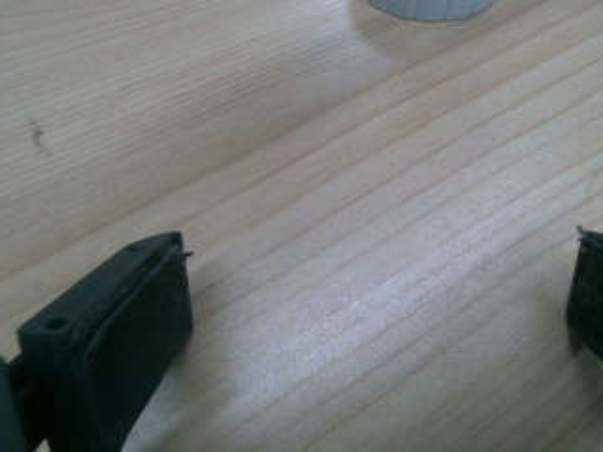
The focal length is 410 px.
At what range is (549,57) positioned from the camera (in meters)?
0.130

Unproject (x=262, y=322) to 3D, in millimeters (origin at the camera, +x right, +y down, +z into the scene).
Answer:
(-9, 23, 100)

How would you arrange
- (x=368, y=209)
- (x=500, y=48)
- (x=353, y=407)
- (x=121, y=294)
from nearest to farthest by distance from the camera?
(x=121, y=294)
(x=353, y=407)
(x=368, y=209)
(x=500, y=48)

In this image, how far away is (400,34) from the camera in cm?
13.9

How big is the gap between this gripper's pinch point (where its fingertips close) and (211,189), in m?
0.047

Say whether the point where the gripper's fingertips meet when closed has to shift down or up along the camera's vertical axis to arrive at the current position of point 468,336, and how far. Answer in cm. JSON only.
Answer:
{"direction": "down", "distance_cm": 1.9}

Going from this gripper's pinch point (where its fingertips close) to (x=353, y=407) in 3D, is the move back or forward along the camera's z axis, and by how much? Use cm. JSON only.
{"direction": "back", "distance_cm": 2.3}

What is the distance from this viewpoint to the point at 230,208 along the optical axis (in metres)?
0.114

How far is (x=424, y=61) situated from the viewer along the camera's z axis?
133mm

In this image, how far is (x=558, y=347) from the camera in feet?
0.298

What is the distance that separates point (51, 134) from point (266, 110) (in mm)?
66

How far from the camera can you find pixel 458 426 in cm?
8.6

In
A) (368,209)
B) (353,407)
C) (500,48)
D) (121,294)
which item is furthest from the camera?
(500,48)

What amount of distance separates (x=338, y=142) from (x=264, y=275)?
46mm

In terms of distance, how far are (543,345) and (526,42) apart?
10.2 centimetres

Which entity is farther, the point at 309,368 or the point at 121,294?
the point at 309,368

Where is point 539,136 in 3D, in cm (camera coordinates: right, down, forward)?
(7.1, -2.7, 11.7)

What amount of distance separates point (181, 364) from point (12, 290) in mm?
50

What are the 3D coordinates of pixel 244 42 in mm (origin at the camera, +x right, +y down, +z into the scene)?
(-19, -63, 142)

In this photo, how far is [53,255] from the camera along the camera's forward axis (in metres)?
0.113

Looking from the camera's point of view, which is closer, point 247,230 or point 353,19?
point 247,230

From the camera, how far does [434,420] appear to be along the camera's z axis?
0.285 feet

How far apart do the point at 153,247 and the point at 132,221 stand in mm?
39

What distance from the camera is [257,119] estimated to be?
127 millimetres

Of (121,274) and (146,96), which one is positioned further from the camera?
(146,96)

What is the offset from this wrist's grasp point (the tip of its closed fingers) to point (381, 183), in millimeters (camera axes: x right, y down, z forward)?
(4, -19, 1)

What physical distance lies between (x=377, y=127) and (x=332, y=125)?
0.014m
